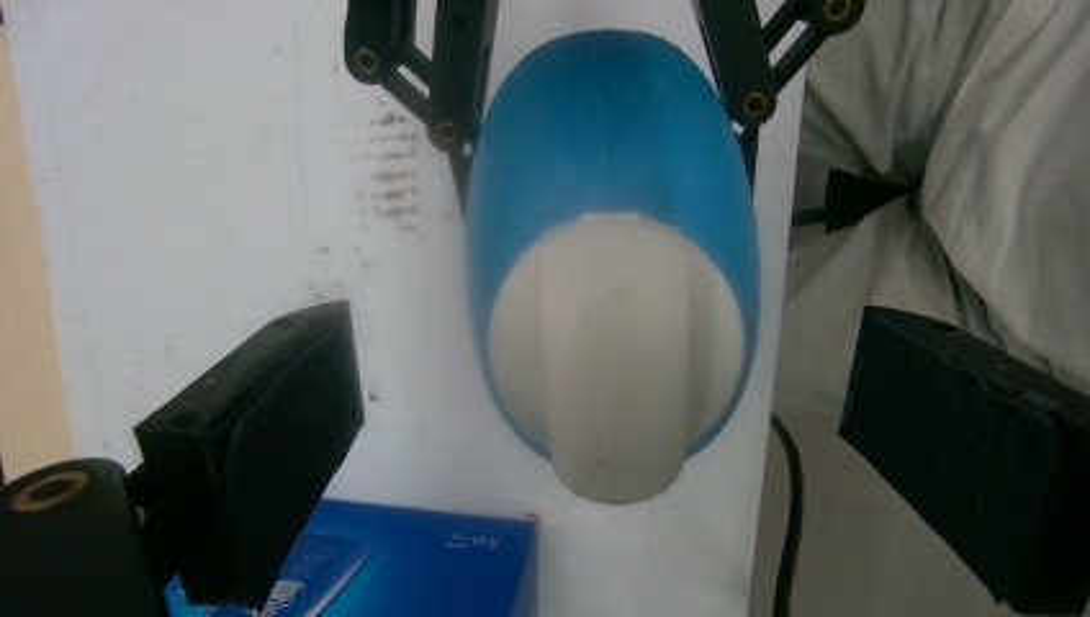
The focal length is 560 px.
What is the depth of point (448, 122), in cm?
13.0
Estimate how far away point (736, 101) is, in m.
0.123
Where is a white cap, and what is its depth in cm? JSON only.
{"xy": [615, 353], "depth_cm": 6.3}
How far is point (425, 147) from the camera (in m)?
0.342
